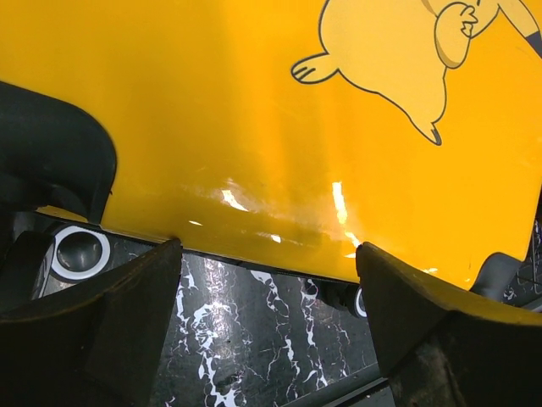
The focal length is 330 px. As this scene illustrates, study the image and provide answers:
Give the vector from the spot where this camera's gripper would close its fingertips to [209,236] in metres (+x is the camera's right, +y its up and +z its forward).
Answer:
(-0.026, 0.006, -0.001)

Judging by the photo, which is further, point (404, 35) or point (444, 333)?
point (404, 35)

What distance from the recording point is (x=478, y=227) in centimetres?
22.7

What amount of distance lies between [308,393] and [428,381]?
412 millimetres

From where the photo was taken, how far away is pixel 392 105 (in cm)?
18.7

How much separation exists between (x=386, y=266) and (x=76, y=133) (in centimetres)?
12.0

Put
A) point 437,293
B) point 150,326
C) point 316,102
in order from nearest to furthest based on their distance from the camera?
point 437,293 → point 150,326 → point 316,102

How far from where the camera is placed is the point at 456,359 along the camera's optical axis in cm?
7.0

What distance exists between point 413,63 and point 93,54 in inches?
6.64

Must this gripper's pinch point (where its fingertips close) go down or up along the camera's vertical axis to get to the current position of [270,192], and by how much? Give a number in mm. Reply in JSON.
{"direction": "up", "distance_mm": 26}

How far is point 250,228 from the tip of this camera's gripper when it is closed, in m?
0.01

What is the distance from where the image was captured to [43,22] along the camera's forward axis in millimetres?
114

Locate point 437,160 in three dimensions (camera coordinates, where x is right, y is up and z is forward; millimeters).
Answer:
(103, 29, 205)

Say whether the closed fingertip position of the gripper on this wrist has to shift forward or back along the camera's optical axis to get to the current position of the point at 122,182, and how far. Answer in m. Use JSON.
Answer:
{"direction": "back", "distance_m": 0.023}

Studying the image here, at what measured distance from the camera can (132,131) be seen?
12.7cm

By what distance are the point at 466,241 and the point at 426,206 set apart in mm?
48

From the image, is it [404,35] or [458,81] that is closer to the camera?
[404,35]

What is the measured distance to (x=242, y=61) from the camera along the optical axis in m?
0.15

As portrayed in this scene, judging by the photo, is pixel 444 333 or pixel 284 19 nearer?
pixel 444 333

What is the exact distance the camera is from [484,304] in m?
0.08

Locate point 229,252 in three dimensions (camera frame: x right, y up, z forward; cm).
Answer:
(-2.0, -2.2, 15.7)

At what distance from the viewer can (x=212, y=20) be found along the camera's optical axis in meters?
0.14

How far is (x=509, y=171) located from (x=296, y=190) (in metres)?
0.18

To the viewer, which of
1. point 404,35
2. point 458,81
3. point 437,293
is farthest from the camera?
point 458,81

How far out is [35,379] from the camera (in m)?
0.06

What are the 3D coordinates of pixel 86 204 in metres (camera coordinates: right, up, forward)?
(-0.074, 0.001, 0.130)

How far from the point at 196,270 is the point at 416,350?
307 millimetres
